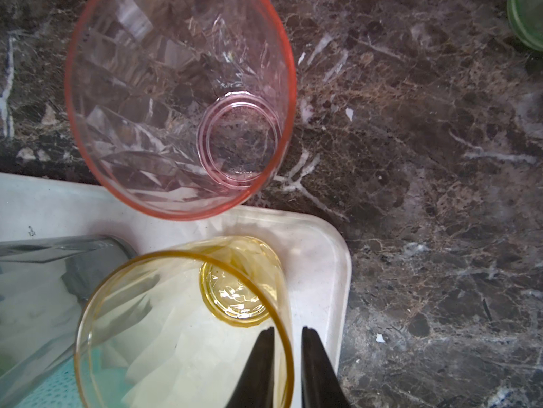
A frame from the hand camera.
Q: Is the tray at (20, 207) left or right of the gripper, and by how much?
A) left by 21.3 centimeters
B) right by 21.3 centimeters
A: A
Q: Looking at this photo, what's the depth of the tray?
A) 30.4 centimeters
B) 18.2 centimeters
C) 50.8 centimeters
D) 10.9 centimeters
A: B
